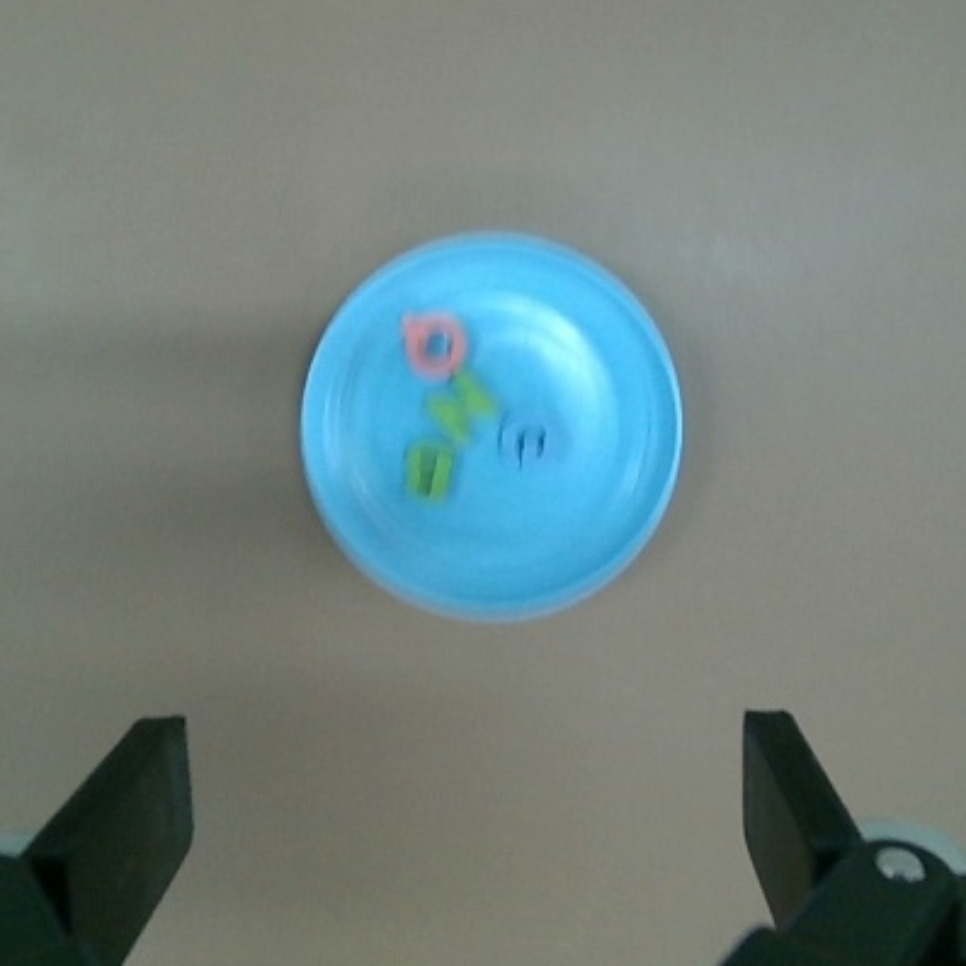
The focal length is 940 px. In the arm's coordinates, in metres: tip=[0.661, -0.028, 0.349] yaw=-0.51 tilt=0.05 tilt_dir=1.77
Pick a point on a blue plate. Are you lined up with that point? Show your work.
Blue plate: at (491, 413)
Spot straight below the gripper: (523, 448)
Error right in the image ≈ -0.017 m
Error up in the image ≈ 0.019 m
Image right, in the arm's axes = (cos(yaw), sin(yaw)) = (cos(-0.51), sin(-0.51)) = (0.873, -0.488)
Image up, in the arm's axes = (-sin(yaw), cos(yaw)) = (0.488, 0.873)
Move = error right × image right + error up × image up = -0.017 × (0.873, -0.488) + 0.019 × (0.488, 0.873) = (-0.006, 0.025) m
New position = tip + move = (0.661, -0.028) + (-0.006, 0.025) = (0.655, -0.003) m
Distance to move = √((-0.006)² + 0.025²) = 0.026 m
Lined up (within 0.02 m)? 0.026 ≥ 0.02, so no
